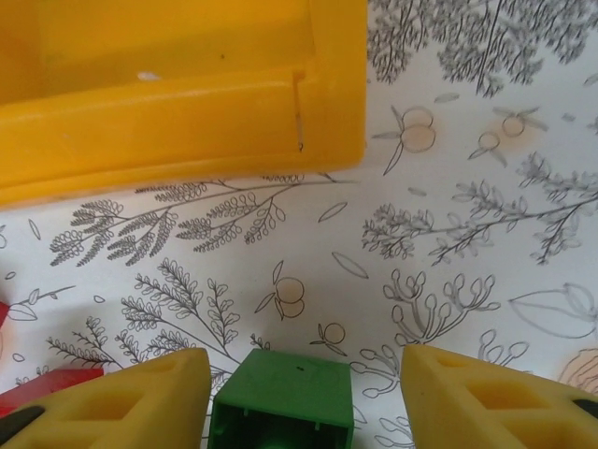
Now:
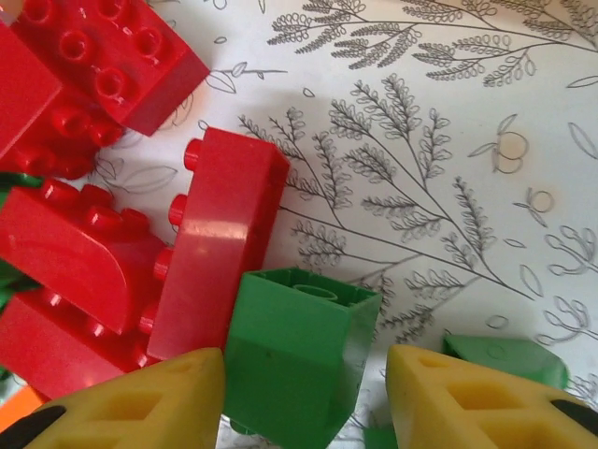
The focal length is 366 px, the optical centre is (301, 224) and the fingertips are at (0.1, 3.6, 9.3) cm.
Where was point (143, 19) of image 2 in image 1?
out of view
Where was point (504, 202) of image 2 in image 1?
[301, 345]
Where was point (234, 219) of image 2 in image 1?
out of view
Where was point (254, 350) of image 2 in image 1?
out of view
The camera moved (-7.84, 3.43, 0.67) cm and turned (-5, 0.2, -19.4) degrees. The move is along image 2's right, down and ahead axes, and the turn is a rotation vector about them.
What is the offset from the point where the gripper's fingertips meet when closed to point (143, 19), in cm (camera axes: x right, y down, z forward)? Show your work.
Same point in image 1: out of view, so can't triangulate
Depth by eye ≈ 10.8 cm
Right of the camera = (x − centre x) × depth ÷ focal length = (143 − 301) × 10.8 ÷ 366 = -4.7 cm
Down from the camera = (y − centre y) × depth ÷ focal length = (19 − 224) × 10.8 ÷ 366 = -6.0 cm
Offset = (right, down, depth) − fingertips = (-4.7, -6.0, 10.8) − (0.1, 3.6, 9.3) = (-4.8, -9.6, 1.5) cm
Between the fingers? no
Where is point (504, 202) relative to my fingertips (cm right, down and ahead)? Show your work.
Same point in image 1: (301, 345)
Lens distortion: small
Without the rotation = (301, 345) rotated by (5, -0.2, 19.4) degrees = (266, 304)
Shift in x = 266 − 504 = -238 px
Pixels from centre = 266 − 301 = -35 px
Depth = (focal length × move right − pixels from centre × move ahead) ÷ shift = (366 × (-7.84) − (-35) × 0.67) ÷ (-238) = (-2869.44 − (-23.45)) ÷ (-238) = -2845.99 ÷ (-238) = 12.0 cm
Right of the camera = (x − centre x) × depth ÷ focal length = (504 − 301) × 12.0 ÷ 366 = 6.7 cm
Down from the camera = (y − centre y) × depth ÷ focal length = (202 − 224) × 12.0 ÷ 366 = -0.7 cm
Offset = (right, down, depth) − fingertips = (6.7, -0.7, 12.0) − (0.1, 3.6, 9.3) = (6.6, -4.3, 2.7) cm
Between the fingers? no
